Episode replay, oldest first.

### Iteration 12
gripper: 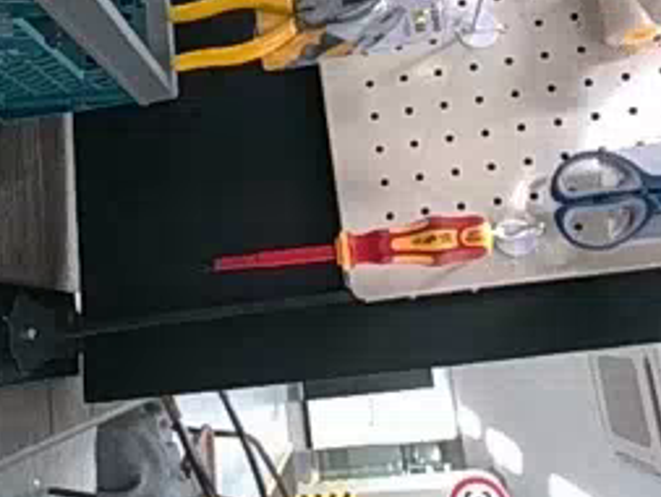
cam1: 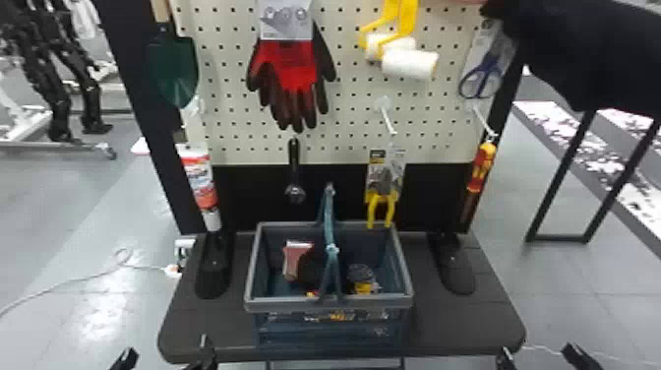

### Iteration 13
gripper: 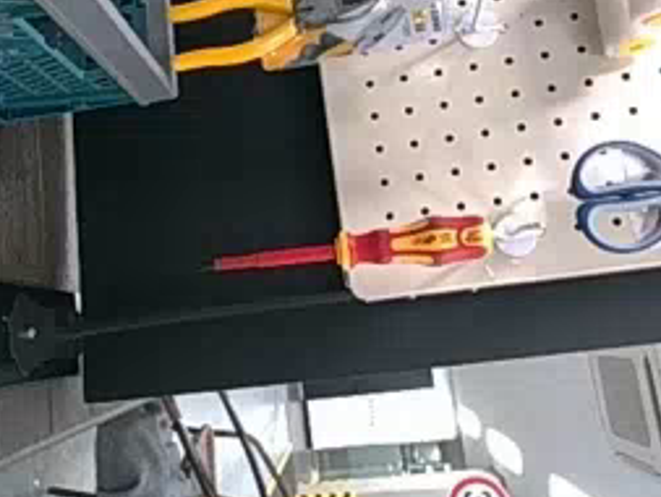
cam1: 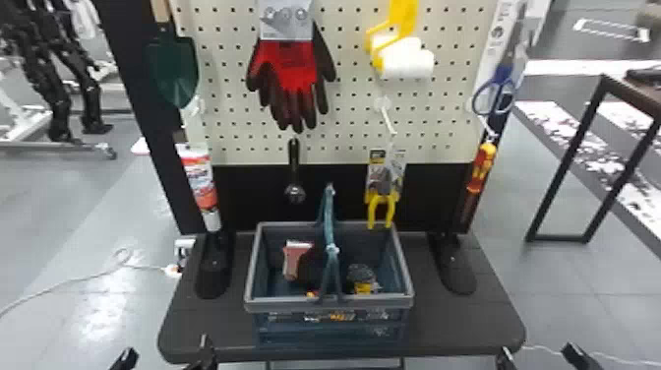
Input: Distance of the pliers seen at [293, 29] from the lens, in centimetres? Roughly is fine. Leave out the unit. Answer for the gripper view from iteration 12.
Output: 41
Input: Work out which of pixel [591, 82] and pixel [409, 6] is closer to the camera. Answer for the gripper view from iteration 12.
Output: pixel [409, 6]
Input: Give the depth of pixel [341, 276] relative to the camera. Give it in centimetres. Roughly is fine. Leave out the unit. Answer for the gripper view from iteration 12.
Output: 51
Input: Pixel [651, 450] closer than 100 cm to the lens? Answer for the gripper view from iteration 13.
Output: no
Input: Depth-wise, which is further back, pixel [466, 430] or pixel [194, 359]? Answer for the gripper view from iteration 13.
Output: pixel [466, 430]
